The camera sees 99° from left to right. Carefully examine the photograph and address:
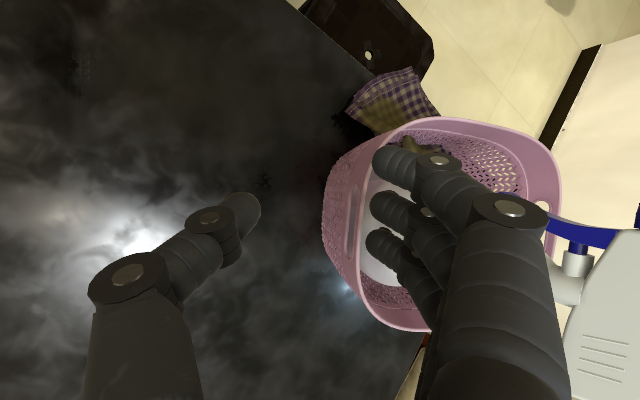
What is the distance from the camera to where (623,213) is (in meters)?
1.09

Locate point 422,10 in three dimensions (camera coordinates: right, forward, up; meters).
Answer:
(0.446, 1.192, 0.824)

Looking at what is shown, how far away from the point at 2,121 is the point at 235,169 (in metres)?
0.17

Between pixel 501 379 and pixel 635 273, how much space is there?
0.11 metres

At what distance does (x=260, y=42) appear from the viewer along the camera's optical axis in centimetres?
26.1

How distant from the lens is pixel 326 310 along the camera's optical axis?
0.32 m

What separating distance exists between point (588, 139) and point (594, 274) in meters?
1.74

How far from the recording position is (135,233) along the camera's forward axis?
239 mm

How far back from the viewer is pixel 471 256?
0.06 metres

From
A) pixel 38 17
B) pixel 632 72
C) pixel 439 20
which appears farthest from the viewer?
pixel 632 72

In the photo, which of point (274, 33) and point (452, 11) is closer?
point (274, 33)

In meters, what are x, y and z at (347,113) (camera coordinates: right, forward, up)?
(0.028, 0.278, 0.088)

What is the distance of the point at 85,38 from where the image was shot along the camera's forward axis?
0.703 feet

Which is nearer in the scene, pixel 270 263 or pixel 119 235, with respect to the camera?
pixel 119 235

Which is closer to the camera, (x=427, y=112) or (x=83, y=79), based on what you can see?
(x=83, y=79)

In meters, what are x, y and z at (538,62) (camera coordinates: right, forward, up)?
(1.184, 1.487, 0.745)

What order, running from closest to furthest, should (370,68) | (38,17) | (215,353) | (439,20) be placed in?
(38,17) < (215,353) < (370,68) < (439,20)

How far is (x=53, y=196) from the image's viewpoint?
217mm

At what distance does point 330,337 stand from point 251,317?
0.10 m

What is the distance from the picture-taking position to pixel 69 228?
22.2 cm

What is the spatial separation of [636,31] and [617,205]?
1.56m

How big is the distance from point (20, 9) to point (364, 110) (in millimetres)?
278

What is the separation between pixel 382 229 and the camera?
0.473 ft
